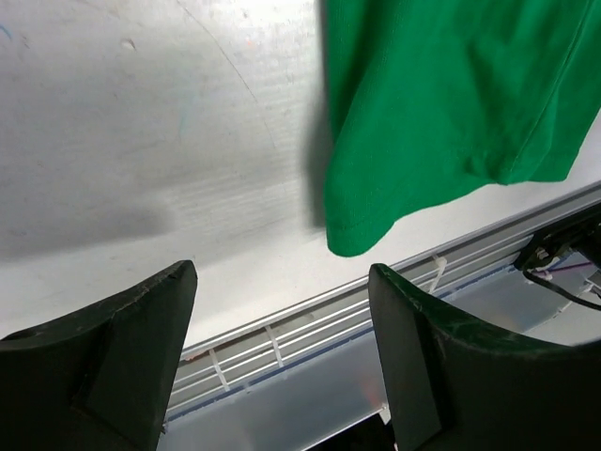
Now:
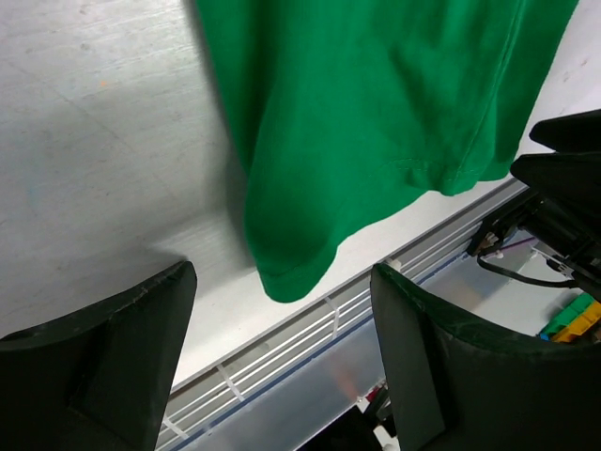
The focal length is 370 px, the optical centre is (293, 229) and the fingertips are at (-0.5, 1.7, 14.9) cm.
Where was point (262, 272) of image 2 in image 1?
[331, 225]
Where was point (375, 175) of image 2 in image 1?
[437, 157]
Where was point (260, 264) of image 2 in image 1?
[329, 218]
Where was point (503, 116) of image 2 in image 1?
[566, 123]
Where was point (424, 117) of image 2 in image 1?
[489, 106]
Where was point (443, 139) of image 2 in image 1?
[504, 128]
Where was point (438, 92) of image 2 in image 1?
[504, 84]
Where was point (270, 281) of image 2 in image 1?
[337, 233]
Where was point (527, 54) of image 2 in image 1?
[597, 60]
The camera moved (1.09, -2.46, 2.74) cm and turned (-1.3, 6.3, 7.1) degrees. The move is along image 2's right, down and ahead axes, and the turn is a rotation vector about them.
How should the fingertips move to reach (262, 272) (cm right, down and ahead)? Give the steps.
Same point in image 1: (331, 225)
Lens distortion: small
Without the rotation = (331, 225) rotated by (1.3, -6.3, -7.1) degrees = (289, 215)
Parallax in y = 215 - 272 = -57 px
Pixels from centre = 215 - 229 = -14 px
Depth = (focal length * move down - pixels from centre * move ahead) / parallax = (370 * (-2.46) - (-14) * 2.74) / (-57) = (-910.2 - (-38.36)) / (-57) = -871.84 / (-57) = 15.3 cm
Right of the camera = (x - centre x) * depth / focal length = (262 - 293) * 15.3 / 370 = -1.3 cm
Down from the camera = (y - centre y) * depth / focal length = (272 - 229) * 15.3 / 370 = 1.8 cm
Offset = (right, down, depth) - fingertips = (-1.3, 1.8, 15.3) - (-0.5, 1.7, 14.9) = (-0.8, 0.1, 0.4) cm
Between the fingers? yes
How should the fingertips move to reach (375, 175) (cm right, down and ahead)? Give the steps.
Same point in image 1: (437, 157)
Lens distortion: small
Without the rotation = (437, 157) rotated by (1.3, -6.3, -7.1) degrees = (383, 137)
Parallax in y = 137 - 175 = -38 px
Pixels from centre = 137 - 229 = -92 px
Depth = (focal length * move down - pixels from centre * move ahead) / parallax = (370 * (-2.46) - (-92) * 2.74) / (-38) = (-910.2 - (-252.08)) / (-38) = -658.12 / (-38) = 17.3 cm
Right of the camera = (x - centre x) * depth / focal length = (375 - 293) * 17.3 / 370 = 3.8 cm
Down from the camera = (y - centre y) * depth / focal length = (175 - 229) * 17.3 / 370 = -2.5 cm
Offset = (right, down, depth) - fingertips = (3.8, -2.5, 17.3) - (-0.5, 1.7, 14.9) = (4.3, -4.2, 2.4) cm
Between the fingers? no
